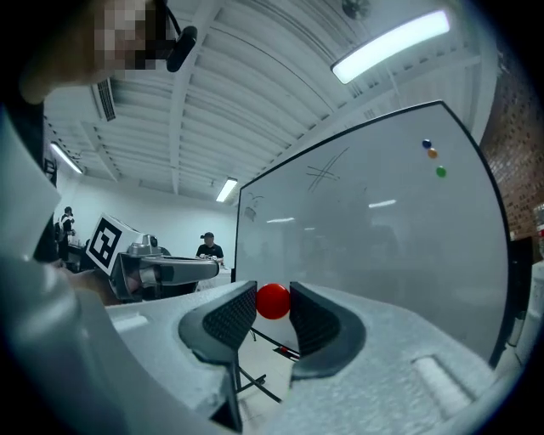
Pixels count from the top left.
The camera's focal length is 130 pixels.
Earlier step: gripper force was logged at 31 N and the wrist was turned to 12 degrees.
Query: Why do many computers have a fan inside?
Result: A fan moves air through the computer to carry heat away from parts such as the processor.
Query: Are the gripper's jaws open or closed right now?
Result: The jaws are partly open, with a round red object between them.
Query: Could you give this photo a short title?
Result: Gripper at a whiteboard
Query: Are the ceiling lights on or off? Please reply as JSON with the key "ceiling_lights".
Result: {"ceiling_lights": "on"}
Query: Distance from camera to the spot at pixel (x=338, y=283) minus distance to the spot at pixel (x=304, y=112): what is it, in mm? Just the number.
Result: -1015
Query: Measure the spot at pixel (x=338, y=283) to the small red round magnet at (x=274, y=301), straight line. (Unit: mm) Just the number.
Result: 352
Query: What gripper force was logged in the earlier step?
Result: 31 N
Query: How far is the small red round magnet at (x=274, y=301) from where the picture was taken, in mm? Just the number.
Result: 99
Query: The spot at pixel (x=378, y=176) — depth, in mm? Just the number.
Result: 326
